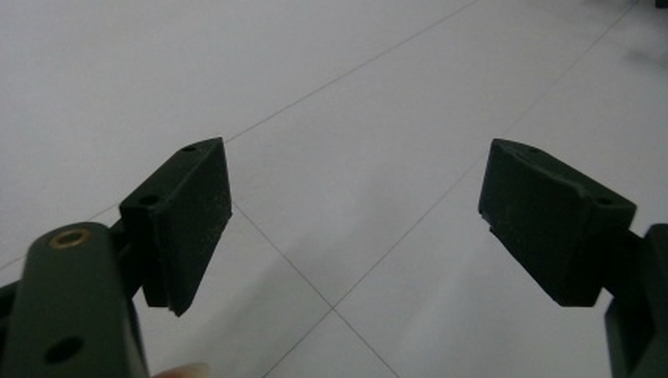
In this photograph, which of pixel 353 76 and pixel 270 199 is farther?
pixel 353 76

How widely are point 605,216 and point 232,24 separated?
22.7cm

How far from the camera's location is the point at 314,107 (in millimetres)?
183

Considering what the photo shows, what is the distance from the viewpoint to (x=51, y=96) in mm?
172

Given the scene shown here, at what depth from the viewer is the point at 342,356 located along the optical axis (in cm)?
11.4

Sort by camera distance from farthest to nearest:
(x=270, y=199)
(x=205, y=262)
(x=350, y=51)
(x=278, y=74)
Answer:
(x=350, y=51)
(x=278, y=74)
(x=270, y=199)
(x=205, y=262)

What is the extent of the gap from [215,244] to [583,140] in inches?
8.14

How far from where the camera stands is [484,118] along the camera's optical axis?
19.5cm

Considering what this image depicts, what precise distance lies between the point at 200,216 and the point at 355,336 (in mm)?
69

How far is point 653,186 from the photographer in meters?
0.179

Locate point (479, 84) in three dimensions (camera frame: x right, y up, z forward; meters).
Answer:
(0.093, 0.066, 0.213)

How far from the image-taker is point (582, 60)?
24.5 cm

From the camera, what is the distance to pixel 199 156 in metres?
0.089

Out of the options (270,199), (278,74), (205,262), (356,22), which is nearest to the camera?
(205,262)

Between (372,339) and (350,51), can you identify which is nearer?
(372,339)

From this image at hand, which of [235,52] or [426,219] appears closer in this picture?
[426,219]

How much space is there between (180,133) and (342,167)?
0.265 ft

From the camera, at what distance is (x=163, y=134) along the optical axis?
164mm

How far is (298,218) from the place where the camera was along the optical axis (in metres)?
0.143

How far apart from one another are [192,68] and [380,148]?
0.117 meters

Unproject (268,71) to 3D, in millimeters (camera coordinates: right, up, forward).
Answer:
(-37, 68, 198)

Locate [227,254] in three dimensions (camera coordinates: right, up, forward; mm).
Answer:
(-40, -25, 129)
